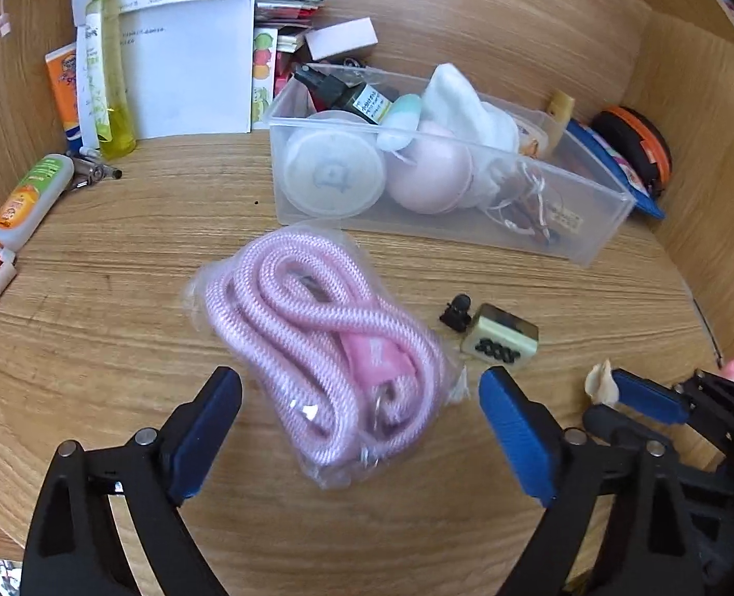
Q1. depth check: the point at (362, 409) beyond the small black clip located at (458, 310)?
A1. No.

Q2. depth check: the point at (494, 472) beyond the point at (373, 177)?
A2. No.

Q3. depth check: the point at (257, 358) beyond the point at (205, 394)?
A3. Yes.

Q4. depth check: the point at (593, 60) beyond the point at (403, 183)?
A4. Yes.

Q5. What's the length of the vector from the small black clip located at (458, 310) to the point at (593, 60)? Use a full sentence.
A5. A string stretched from the small black clip located at (458, 310) to the point at (593, 60) would measure 500 mm.

